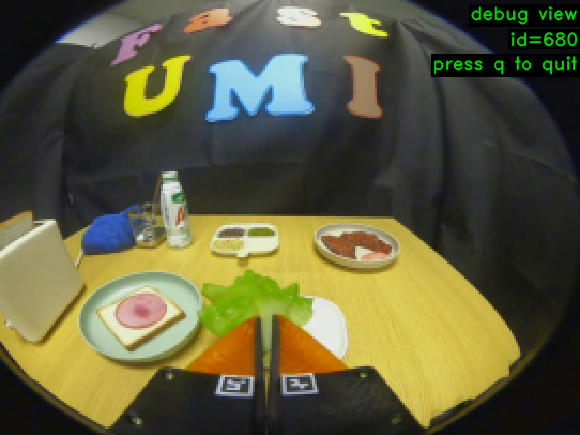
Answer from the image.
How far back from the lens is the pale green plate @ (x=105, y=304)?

about 0.237 meters

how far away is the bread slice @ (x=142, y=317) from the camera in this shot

about 0.221 meters

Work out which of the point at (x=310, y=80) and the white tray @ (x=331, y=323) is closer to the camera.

the white tray @ (x=331, y=323)

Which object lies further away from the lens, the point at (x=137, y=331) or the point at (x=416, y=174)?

the point at (x=416, y=174)

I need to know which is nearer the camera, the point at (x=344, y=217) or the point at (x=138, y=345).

the point at (x=138, y=345)

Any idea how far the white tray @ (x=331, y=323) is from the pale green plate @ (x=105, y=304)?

about 0.374 meters

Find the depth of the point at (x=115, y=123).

about 0.619 meters

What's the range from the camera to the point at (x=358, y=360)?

about 0.201 meters

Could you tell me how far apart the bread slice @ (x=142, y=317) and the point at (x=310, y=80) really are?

about 0.869 meters

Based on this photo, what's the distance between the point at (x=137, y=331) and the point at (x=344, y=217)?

about 0.749 meters

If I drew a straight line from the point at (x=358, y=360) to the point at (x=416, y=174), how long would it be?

about 0.793 meters

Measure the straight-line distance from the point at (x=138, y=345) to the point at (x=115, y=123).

about 0.979 meters

